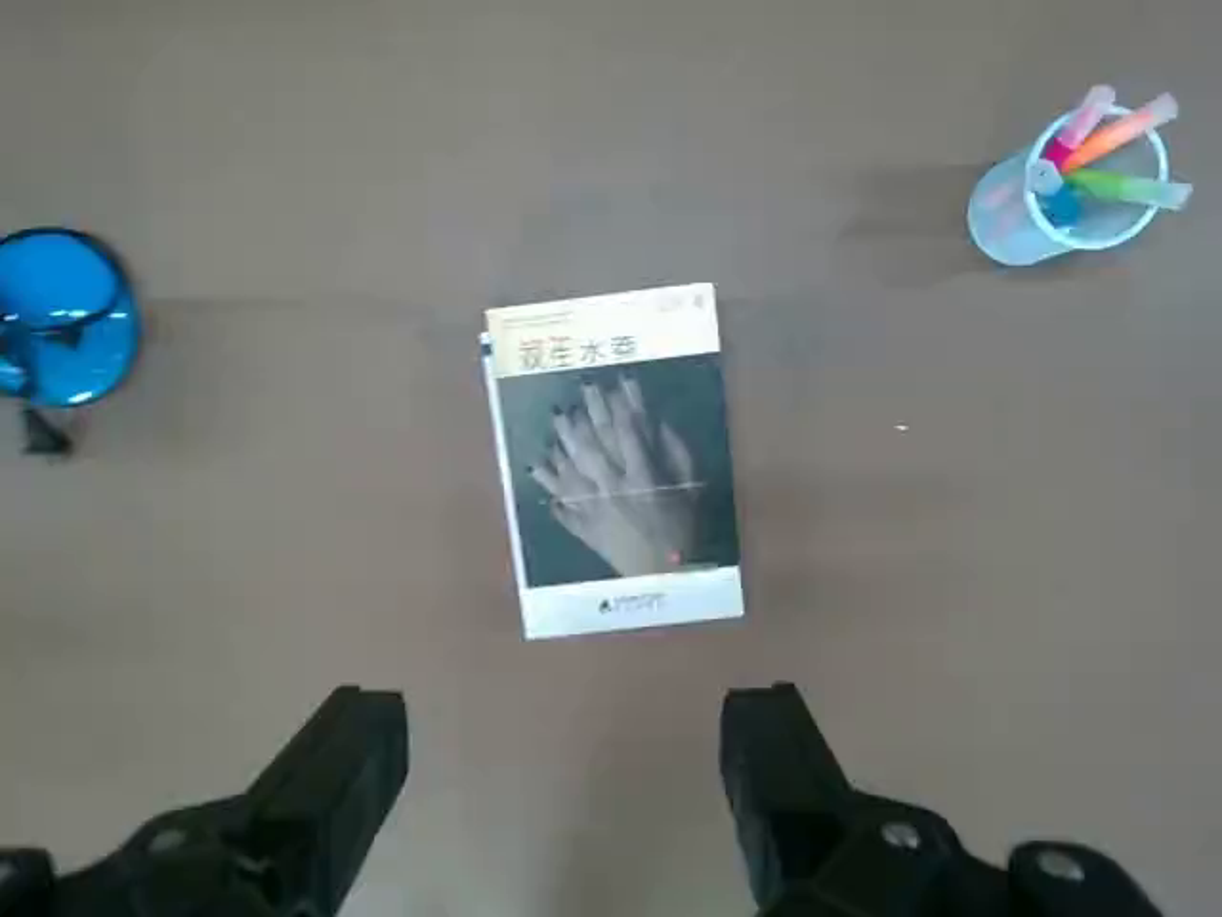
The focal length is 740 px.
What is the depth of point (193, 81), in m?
0.572
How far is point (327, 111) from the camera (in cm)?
57.3
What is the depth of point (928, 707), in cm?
62.4
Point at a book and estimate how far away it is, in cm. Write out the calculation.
Pixel: (604, 383)
Edge pixels: (595, 297), (633, 627)
Span in pixels = sqrt((633 - 595)**2 + (627 - 297)**2) = 332 px
Physical span ~ 25.4 cm
Distance from the camera = focal length * physical span / span in pixels = 740 * 25.4 / 332 = 56.6 cm
